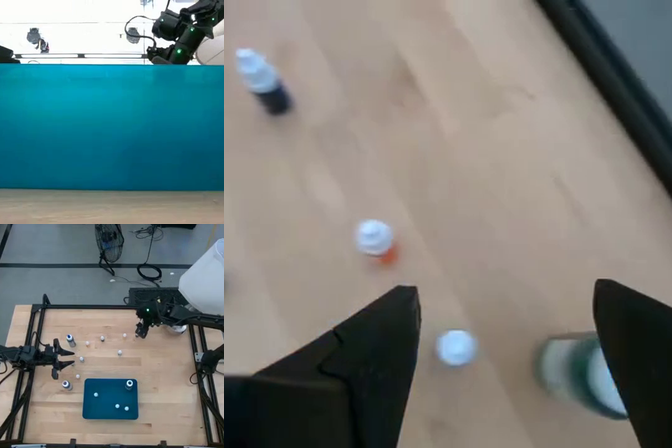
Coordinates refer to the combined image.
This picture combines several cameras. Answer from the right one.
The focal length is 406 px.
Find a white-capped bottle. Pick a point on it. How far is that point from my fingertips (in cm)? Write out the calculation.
Where the fingertips would meet: pixel (510, 295), depth ≈ 10.9 cm
White-capped bottle: pixel (456, 349), depth ≈ 19.1 cm
Forward = object depth - fingertip depth = 19.1 - 10.9 = 8.2 cm
Right of the fingertips ≈ -1.8 cm
Down from the fingertips ≈ 3.9 cm
Total distance = sqrt(forward^2 + right^2 + down^2) = sqrt(8.2^2 + (-1.8)^2 + 3.9^2) = 9.3 cm
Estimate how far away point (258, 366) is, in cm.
21.7
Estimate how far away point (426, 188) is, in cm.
25.3
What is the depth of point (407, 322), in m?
0.09
